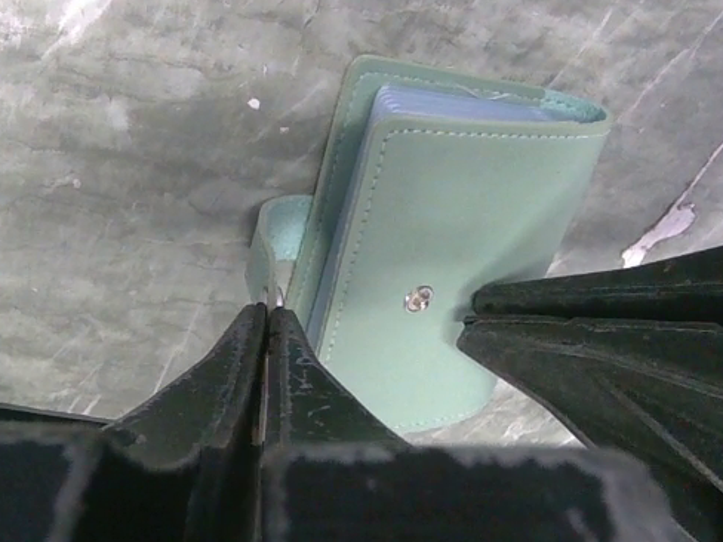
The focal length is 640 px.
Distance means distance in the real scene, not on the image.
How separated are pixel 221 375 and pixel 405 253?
7.5cm

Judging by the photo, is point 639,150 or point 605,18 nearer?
point 605,18

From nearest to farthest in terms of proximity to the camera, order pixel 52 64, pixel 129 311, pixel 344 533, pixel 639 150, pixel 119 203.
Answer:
1. pixel 344 533
2. pixel 52 64
3. pixel 119 203
4. pixel 129 311
5. pixel 639 150

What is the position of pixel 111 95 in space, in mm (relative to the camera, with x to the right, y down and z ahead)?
(-61, -43, 150)

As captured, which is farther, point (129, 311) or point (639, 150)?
point (639, 150)

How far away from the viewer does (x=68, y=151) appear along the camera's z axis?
0.15m

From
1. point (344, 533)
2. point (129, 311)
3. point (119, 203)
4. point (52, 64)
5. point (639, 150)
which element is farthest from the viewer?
point (639, 150)

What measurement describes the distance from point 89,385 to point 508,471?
191mm

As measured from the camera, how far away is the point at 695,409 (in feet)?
0.49

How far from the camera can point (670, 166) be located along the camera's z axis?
21.6cm

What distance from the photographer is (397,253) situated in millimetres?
162

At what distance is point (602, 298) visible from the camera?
15.9cm

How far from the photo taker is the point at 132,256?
176 millimetres

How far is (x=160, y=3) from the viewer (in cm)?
14.2

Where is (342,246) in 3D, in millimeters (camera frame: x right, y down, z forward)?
(-5, -6, 156)

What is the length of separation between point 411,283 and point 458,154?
36 millimetres

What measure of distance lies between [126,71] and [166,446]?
108 millimetres

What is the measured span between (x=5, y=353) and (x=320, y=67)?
12.5 cm

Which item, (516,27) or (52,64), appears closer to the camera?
(52,64)

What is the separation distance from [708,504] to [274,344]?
0.12m

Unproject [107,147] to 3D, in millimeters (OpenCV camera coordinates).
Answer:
(-65, -32, 157)

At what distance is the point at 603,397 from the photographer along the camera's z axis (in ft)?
0.53

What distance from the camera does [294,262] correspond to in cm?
17.3
